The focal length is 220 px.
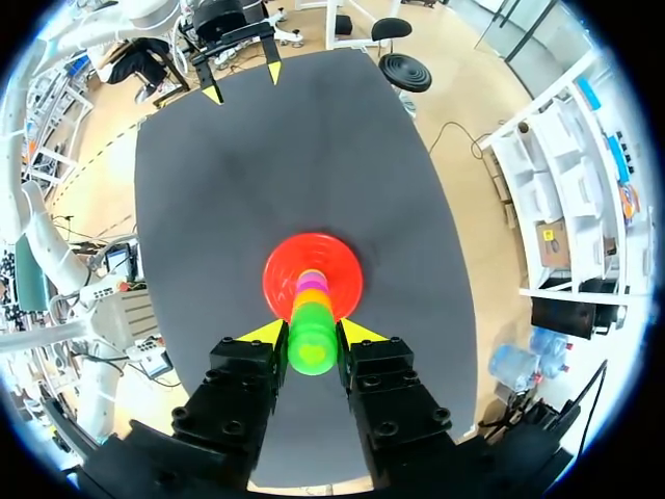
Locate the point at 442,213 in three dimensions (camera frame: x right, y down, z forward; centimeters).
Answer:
(24.3, -5.8, 38.7)

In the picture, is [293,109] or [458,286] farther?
[293,109]

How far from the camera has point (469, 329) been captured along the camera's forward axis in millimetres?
367

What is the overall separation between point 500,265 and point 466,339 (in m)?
1.152

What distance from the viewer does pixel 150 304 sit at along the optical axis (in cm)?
56.7

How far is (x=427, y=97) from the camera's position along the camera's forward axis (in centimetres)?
119.8

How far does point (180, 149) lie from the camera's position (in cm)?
40.4

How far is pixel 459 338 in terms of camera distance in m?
0.366

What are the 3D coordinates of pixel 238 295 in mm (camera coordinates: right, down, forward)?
(-150, 98, 378)

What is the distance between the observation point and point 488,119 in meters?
1.177

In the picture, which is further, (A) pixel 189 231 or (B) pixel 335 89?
(B) pixel 335 89

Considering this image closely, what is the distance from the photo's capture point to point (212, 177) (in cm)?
39.8

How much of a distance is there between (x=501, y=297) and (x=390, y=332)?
132.7 cm

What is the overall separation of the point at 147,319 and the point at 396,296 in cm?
73.6

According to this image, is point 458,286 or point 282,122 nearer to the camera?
point 458,286

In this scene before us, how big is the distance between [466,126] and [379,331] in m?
1.609

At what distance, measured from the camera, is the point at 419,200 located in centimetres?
39.0

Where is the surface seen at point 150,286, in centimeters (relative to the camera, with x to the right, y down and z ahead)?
(-38.2, 9.8, 37.9)

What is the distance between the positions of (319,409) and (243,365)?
401mm

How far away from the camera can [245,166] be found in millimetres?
399

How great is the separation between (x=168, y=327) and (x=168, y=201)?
27.9 cm
